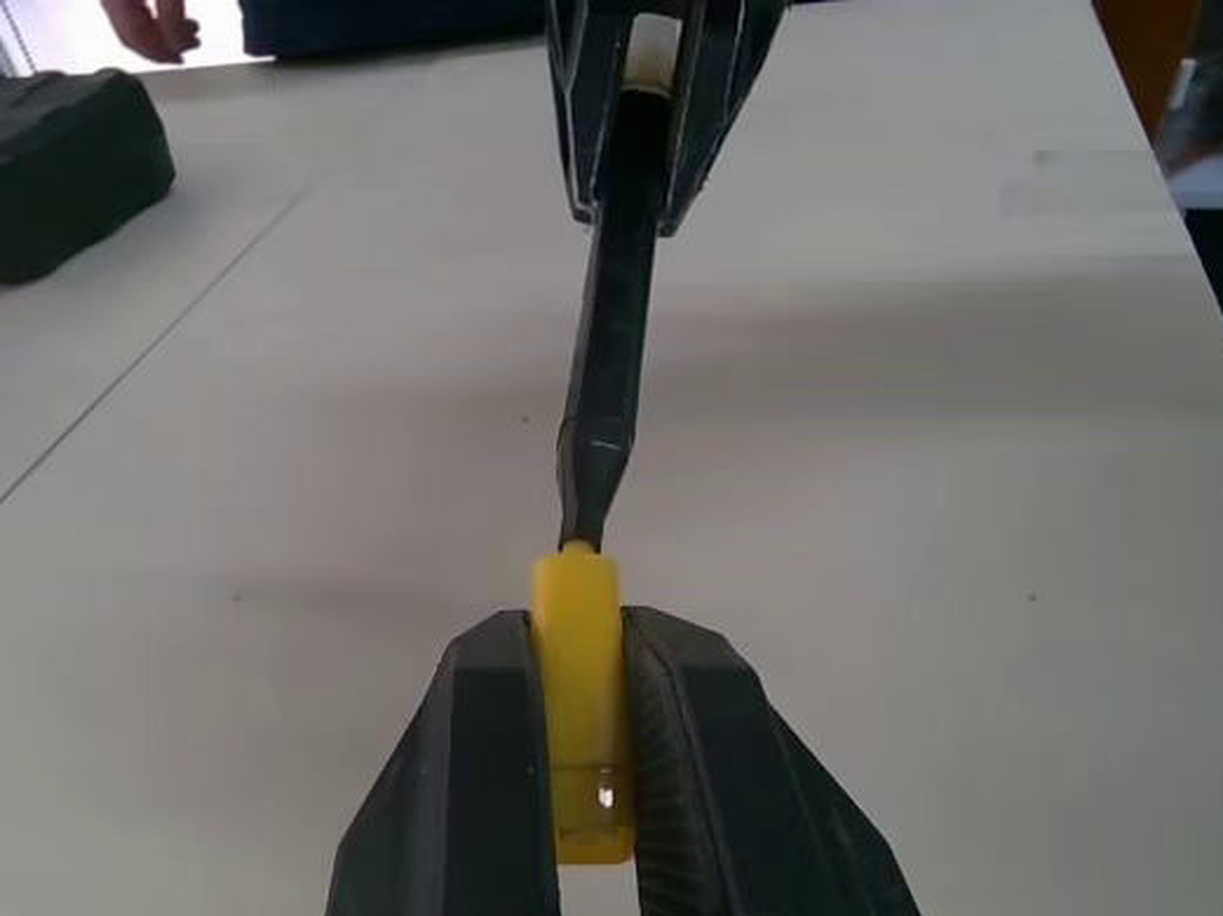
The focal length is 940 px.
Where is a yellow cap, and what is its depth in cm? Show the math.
Pixel: (573, 609)
Endpoints: (570, 543), (594, 862)
Size in the image = sqrt((594 - 570)^2 + (862 - 543)^2) = 320 px
Real size: about 3.3 cm
Distance from the camera = focal length * real size / size in the image = 940 * 3.3 / 320 = 9.7 cm
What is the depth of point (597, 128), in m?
0.125
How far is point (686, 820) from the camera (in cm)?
6.8
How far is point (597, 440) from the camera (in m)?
0.109
